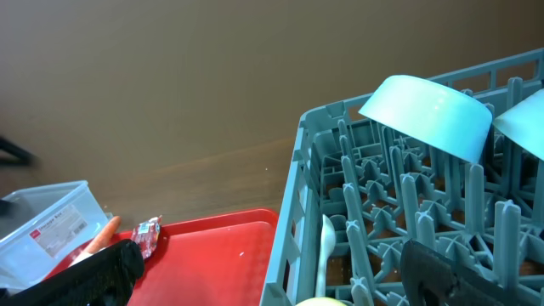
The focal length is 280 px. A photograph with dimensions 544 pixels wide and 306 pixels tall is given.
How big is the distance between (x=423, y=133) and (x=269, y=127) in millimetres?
445

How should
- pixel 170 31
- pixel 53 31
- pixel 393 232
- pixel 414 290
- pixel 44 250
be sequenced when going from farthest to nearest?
pixel 53 31 > pixel 170 31 > pixel 44 250 > pixel 393 232 > pixel 414 290

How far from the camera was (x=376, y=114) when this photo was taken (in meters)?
0.245

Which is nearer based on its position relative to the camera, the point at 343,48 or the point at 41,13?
the point at 343,48

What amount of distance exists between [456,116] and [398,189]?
123mm

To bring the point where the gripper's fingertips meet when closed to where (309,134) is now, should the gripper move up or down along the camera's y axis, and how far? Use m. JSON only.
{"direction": "up", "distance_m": 0.062}

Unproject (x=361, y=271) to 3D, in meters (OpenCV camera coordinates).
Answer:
(0.080, 0.103, 0.237)

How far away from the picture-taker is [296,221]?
271 millimetres

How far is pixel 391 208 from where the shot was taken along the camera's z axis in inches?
13.02

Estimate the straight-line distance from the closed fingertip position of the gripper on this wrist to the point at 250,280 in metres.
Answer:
0.253

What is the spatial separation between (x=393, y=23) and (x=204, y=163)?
0.507m

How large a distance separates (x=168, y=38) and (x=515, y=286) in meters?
0.656

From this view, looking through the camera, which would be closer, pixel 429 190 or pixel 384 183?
pixel 429 190

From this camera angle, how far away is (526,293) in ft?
0.679

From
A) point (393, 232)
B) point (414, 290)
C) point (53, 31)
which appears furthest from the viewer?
point (53, 31)

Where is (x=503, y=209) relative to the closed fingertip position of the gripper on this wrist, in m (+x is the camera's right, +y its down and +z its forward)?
(0.168, 0.006, 0.100)

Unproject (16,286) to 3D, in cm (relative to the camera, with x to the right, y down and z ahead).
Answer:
(-40.2, 21.4, 43.6)

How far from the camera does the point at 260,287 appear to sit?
1.005 feet

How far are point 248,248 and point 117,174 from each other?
61.5cm

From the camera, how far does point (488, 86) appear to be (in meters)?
0.395

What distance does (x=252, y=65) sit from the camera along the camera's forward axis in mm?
585

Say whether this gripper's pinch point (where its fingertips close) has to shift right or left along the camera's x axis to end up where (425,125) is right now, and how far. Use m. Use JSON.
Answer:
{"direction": "right", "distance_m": 0.125}

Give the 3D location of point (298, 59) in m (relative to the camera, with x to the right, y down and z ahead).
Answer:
(0.060, -0.188, 0.561)

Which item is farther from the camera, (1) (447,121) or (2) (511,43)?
(2) (511,43)

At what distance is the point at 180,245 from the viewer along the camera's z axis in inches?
16.75

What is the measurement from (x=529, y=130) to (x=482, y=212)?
8.4 centimetres

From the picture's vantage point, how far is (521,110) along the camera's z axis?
0.755 ft
